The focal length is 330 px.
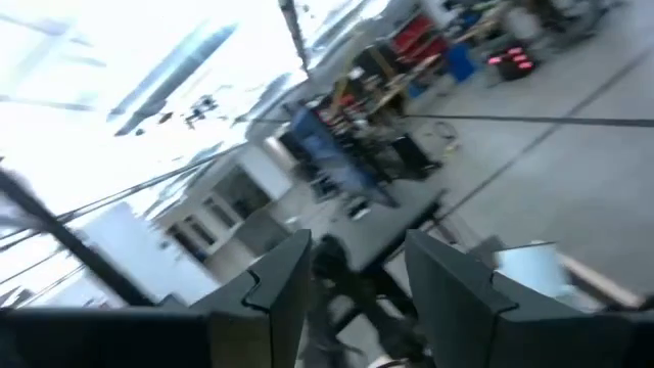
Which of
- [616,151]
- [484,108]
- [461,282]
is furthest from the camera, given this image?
[484,108]

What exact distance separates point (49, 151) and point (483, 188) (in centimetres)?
421.5

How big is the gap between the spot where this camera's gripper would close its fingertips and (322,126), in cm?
84.8

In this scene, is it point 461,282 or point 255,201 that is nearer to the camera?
point 461,282

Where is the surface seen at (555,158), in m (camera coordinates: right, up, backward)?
(1.741, 0.202, -2.513)

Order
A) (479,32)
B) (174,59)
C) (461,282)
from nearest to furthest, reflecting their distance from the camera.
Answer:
1. (461,282)
2. (174,59)
3. (479,32)

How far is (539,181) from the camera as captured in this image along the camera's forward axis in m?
2.439

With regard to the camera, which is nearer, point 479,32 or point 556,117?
point 556,117

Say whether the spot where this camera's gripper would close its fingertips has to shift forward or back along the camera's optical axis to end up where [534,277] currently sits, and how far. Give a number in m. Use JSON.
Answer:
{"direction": "forward", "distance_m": 0.484}

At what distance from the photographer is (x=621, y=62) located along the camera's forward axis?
2.911 meters

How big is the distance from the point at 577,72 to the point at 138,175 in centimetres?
501.6

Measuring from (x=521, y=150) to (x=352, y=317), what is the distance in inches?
100.84

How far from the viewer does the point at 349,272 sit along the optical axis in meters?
0.717

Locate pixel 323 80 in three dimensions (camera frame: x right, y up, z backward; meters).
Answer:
(-0.053, 1.532, -4.840)

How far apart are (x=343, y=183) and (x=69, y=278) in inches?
175.28

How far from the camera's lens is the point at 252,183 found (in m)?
4.551

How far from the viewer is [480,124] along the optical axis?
4.063 m

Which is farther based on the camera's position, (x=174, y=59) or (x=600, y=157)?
(x=174, y=59)

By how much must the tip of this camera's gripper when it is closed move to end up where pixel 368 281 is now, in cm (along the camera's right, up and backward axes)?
(13.0, -30.9, -102.2)

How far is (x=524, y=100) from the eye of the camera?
3729 millimetres

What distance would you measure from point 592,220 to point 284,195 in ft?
11.577

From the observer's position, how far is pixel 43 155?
334.3 centimetres

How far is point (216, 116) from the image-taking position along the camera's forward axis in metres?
4.366

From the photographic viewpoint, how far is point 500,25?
15.277 ft

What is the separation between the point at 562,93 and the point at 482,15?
222.5cm

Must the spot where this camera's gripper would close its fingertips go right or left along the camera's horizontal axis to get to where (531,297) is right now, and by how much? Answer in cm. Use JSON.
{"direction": "right", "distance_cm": 2.8}

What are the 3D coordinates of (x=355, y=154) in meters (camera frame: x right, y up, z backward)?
(0.080, 0.087, -0.946)
